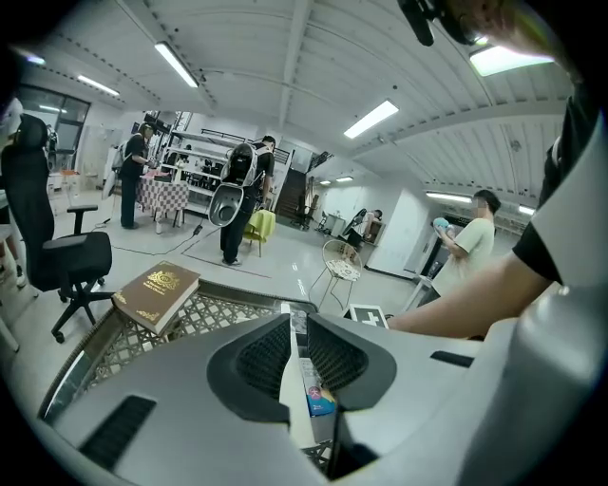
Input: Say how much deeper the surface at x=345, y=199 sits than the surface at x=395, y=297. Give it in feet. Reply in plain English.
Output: 9 feet more distance.
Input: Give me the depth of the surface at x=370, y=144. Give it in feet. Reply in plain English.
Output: 9 feet, roughly.
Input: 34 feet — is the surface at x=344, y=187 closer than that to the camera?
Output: Yes.
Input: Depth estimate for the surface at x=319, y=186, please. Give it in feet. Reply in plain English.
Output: Looks like 18 feet.
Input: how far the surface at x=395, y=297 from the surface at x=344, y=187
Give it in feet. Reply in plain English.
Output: roughly 15 feet
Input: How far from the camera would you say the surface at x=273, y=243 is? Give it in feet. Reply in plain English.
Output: Looks like 10 feet.
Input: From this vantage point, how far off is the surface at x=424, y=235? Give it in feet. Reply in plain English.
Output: It's about 12 feet away.
